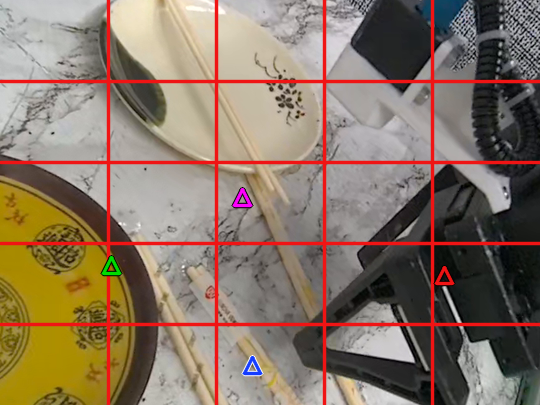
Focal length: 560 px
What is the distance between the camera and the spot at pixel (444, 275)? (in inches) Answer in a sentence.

The camera sees the spot at pixel (444, 275) at a depth of 8.0 in.

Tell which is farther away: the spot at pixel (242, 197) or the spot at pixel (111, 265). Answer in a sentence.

Comparing the spot at pixel (242, 197) with the spot at pixel (111, 265), the object at greater depth is the spot at pixel (242, 197).

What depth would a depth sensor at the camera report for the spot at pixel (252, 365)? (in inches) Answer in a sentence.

From the viewpoint of this photo, the spot at pixel (252, 365) is 10.8 in away.

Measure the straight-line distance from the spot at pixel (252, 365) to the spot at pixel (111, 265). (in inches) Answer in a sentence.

Taking depth into account, the spot at pixel (252, 365) and the spot at pixel (111, 265) are 3.2 in apart.

